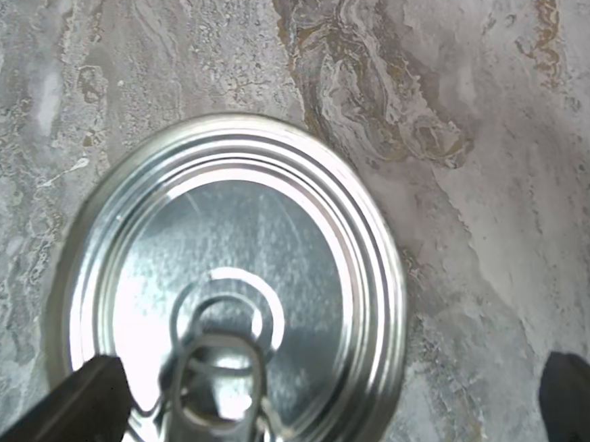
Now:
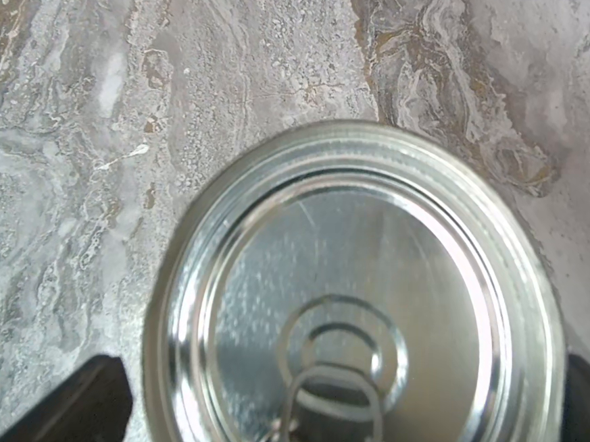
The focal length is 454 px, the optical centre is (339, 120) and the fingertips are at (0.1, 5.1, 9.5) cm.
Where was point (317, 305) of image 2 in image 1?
[203, 282]
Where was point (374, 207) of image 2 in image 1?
[250, 189]
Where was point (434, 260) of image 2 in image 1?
[303, 230]
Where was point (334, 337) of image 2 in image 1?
[219, 308]
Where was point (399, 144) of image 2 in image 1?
[265, 131]
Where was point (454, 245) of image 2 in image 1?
[320, 216]
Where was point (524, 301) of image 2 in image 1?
[379, 259]
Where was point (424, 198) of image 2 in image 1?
[292, 176]
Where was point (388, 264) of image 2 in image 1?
[263, 238]
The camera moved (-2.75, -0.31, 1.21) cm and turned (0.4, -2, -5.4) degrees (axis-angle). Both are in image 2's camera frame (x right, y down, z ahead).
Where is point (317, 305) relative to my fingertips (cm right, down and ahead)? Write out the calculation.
Same point in image 1: (203, 282)
Lens distortion: small
With the camera's turn undone = (203, 282) rotated by (-0.4, 2, 5.4) degrees = (205, 271)
Parallax in x = 205 - 317 = -112 px
Pixels from centre = 205 - 339 = -134 px
Depth = (focal length * move right - pixels from centre * move ahead) / parallax = (454 * (-2.75) - (-134) * 1.21) / (-112) = (-1248.5 - (-162.14)) / (-112) = -1086.36 / (-112) = 9.7 cm
Right of the camera ≈ -0.5 cm
Down from the camera ≈ 3.7 cm
Offset = (right, down, depth) - fingertips = (-0.5, 3.7, 9.7) - (0.1, 5.1, 9.5) = (-0.6, -1.4, 0.2) cm
Between the fingers? maybe
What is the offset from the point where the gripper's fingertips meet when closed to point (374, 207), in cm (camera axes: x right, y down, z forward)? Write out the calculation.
Same point in image 1: (250, 189)
Lens distortion: small
With the camera's turn undone = (250, 189) rotated by (-0.4, 2, 5.4) degrees = (260, 184)
Parallax in x = 260 - 374 = -114 px
Pixels from centre = 260 - 339 = -79 px
Depth = (focal length * move right - pixels from centre * move ahead) / parallax = (454 * (-2.75) - (-79) * 1.21) / (-114) = (-1248.5 - (-95.59)) / (-114) = -1152.91 / (-114) = 10.1 cm
Right of the camera = (x - centre x) * depth / focal length = (374 - 339) * 10.1 / 454 = 0.8 cm
Down from the camera = (y - centre y) * depth / focal length = (207 - 120) * 10.1 / 454 = 1.9 cm
Offset = (right, down, depth) - fingertips = (0.8, 1.9, 10.1) - (0.1, 5.1, 9.5) = (0.7, -3.2, 0.6) cm
Between the fingers? no
